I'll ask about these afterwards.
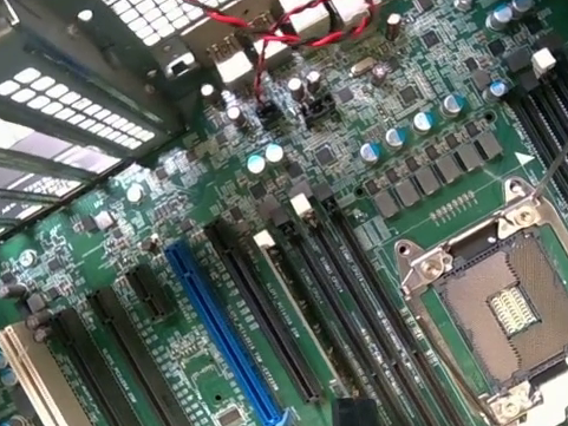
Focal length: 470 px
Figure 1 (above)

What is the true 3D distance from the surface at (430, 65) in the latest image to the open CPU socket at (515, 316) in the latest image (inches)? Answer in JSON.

{"estimate_in": 4.7}

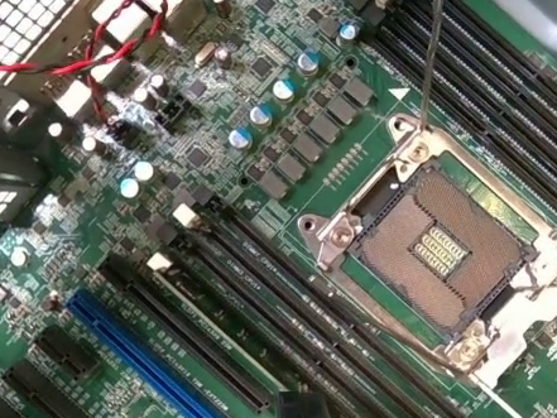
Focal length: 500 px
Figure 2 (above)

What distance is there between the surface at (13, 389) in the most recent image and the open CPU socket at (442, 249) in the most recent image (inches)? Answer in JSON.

{"estimate_in": 7.4}

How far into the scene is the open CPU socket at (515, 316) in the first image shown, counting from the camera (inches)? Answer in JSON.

{"estimate_in": 7.8}

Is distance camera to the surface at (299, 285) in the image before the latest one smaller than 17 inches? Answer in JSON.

{"estimate": true}

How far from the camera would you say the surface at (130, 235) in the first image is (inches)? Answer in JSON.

{"estimate_in": 8.6}

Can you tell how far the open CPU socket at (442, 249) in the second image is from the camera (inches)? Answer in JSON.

{"estimate_in": 8.2}

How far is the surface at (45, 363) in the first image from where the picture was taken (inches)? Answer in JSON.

{"estimate_in": 8.3}

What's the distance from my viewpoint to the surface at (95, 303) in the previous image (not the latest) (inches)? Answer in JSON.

{"estimate_in": 8.2}

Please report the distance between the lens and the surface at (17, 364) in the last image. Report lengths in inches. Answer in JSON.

{"estimate_in": 7.9}

